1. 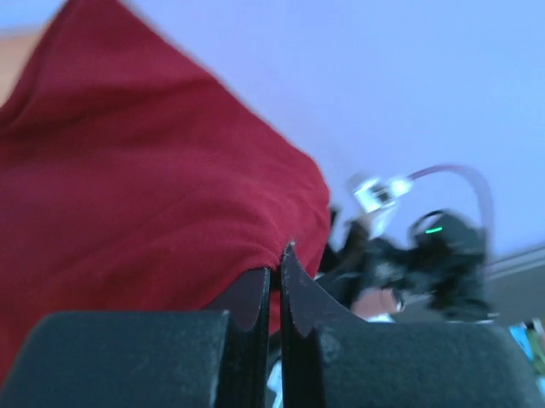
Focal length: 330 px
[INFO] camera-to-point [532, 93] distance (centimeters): 60
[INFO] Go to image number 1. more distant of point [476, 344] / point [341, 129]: point [341, 129]
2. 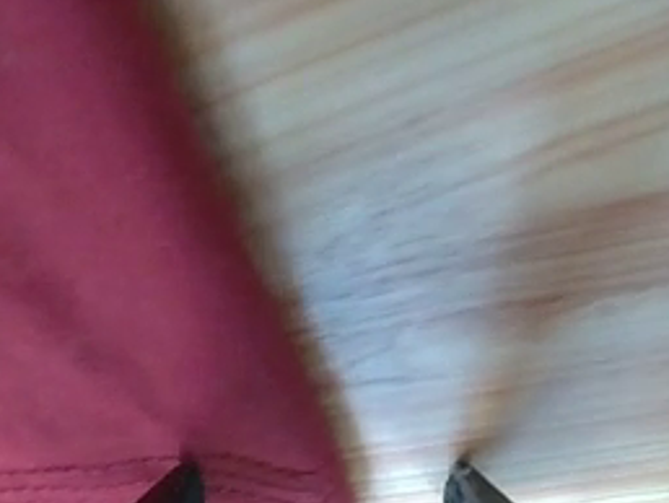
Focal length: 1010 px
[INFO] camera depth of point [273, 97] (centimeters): 10
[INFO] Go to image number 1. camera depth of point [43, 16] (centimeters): 66
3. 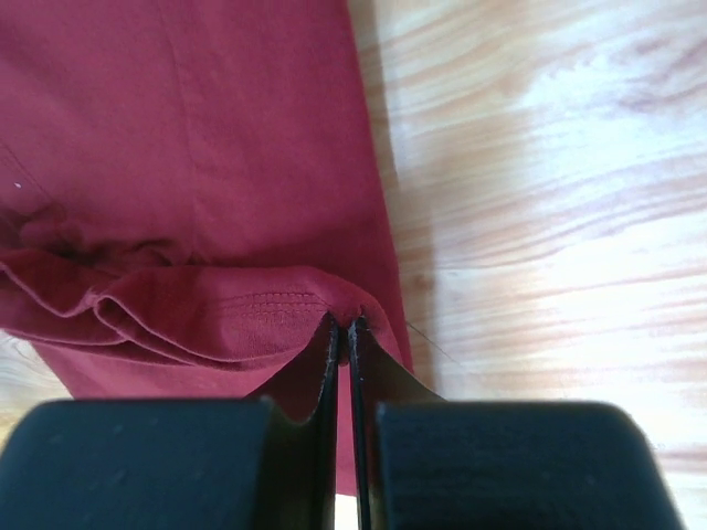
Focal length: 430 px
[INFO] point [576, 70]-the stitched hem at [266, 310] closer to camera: point [576, 70]
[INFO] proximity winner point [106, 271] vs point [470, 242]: point [470, 242]
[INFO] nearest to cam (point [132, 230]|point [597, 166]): point [597, 166]
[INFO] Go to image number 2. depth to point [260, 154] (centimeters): 10
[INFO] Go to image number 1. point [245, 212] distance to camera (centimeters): 14
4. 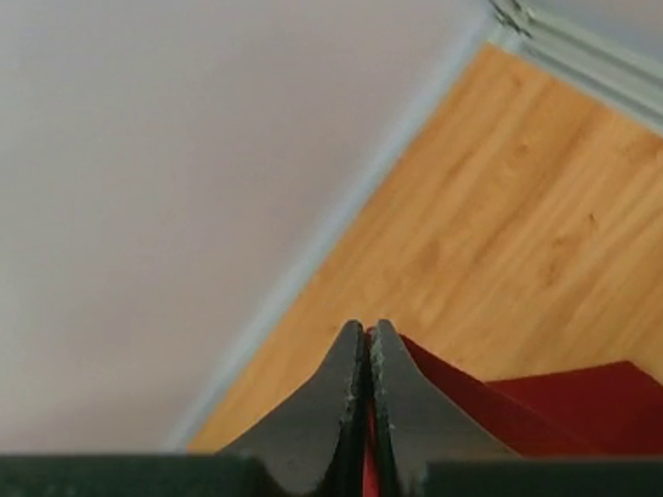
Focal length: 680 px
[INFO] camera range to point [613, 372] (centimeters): 59
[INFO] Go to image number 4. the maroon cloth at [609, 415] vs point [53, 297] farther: point [53, 297]
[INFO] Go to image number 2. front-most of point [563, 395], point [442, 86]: point [442, 86]
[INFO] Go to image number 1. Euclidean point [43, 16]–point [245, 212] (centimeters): 79
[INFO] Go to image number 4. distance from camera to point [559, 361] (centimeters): 63
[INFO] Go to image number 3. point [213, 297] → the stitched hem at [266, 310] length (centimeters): 3
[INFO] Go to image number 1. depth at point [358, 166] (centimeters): 75
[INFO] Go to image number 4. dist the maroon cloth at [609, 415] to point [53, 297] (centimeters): 60
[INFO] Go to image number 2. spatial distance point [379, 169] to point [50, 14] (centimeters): 3
